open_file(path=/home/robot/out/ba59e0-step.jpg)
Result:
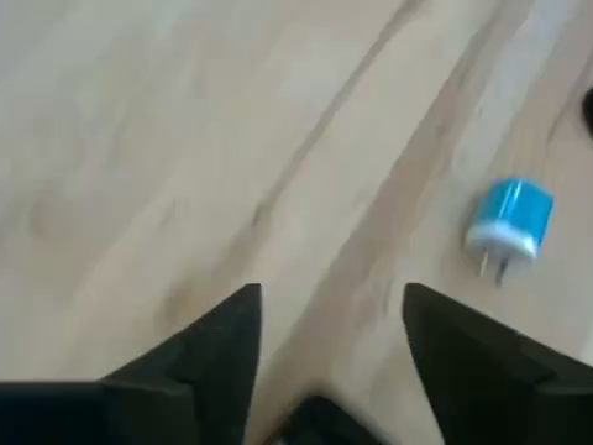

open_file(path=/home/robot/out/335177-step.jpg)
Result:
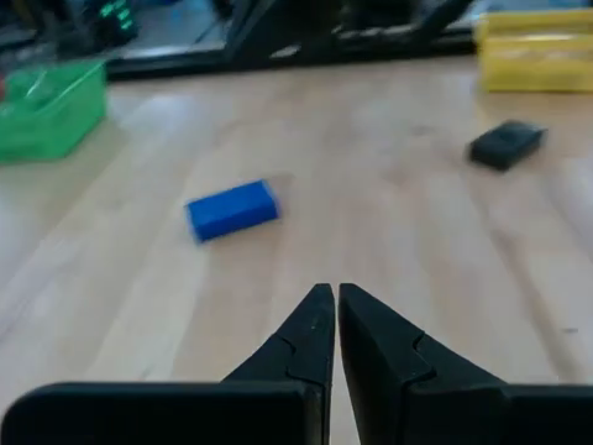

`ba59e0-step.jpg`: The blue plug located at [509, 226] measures 3.5 centimeters across.
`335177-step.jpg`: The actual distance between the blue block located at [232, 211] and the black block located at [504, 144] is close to 21.9 centimeters.
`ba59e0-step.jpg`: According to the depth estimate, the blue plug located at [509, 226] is 18.8 centimeters from the camera.
